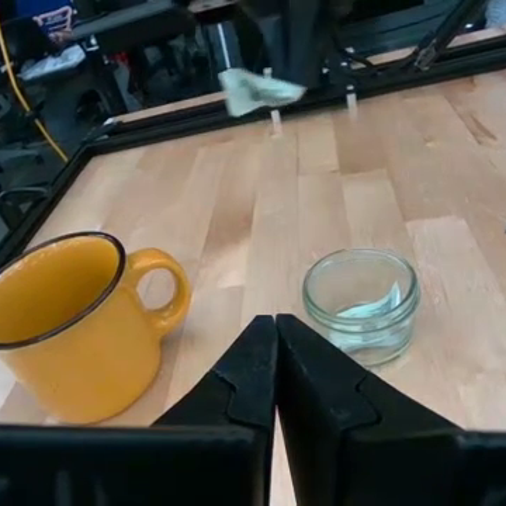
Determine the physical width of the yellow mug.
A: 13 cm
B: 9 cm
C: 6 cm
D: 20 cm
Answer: A
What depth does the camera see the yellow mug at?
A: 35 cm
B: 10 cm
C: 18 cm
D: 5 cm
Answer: A
